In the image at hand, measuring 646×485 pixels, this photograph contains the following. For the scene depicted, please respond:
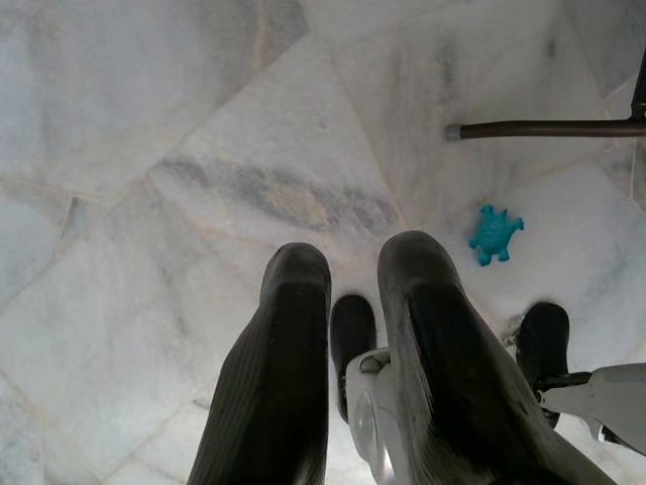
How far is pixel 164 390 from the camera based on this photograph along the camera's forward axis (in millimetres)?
655

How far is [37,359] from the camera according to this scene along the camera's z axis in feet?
2.17

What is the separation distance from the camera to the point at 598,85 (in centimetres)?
66.4

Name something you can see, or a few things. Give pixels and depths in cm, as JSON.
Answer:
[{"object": "little blue toy", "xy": [494, 233], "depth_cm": 63.8}]

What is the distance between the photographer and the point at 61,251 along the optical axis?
2.183 feet

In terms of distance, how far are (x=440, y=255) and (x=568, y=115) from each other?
0.71 metres

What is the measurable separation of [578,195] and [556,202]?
39 mm

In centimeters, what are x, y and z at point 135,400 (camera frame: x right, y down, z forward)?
(-30.5, 25.5, 65.6)

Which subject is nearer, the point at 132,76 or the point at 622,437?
the point at 622,437

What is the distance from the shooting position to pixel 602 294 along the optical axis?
652 mm

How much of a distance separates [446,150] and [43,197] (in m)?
0.66

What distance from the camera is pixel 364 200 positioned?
0.66 metres

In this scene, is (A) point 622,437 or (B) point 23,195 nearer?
(A) point 622,437

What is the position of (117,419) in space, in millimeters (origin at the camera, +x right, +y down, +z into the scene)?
(-334, 286, 655)

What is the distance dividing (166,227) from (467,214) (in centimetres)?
48.8

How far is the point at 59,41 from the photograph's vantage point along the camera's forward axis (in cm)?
68.1

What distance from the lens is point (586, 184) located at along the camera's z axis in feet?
2.16
